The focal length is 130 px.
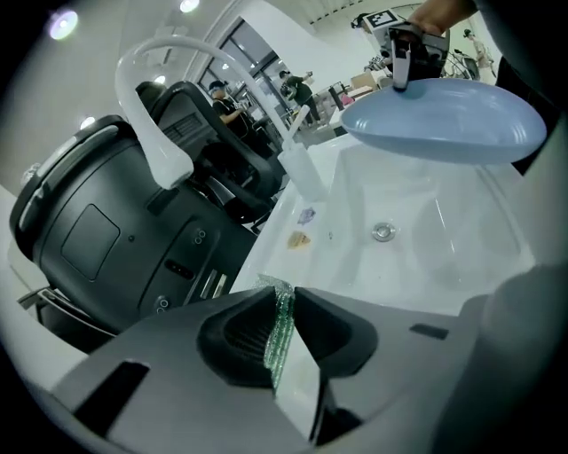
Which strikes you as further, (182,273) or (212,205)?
(212,205)

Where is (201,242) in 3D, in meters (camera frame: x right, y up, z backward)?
(-0.260, -0.063, -0.386)

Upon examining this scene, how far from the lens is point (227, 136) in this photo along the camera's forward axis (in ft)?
1.568

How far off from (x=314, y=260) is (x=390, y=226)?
25.3 centimetres

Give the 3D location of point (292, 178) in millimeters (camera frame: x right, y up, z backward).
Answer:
(18, 88, -259)

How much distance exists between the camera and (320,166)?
1.122 feet

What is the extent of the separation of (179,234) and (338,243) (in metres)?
0.423

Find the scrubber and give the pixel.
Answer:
[280, 314]

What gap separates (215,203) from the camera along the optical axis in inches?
27.84

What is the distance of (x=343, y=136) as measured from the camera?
1.253 feet

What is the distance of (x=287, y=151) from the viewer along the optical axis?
0.223m

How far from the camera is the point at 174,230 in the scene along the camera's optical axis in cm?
32.4

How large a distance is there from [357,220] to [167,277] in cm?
53.7

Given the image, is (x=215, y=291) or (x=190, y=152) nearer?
(x=215, y=291)

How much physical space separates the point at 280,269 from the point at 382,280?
21.1 centimetres

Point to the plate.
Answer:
[443,119]

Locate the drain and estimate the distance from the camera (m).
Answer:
[384, 231], 0.295 m

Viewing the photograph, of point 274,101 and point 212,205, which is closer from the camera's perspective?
point 212,205

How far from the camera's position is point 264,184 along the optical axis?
627 millimetres

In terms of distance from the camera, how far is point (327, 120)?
2888mm
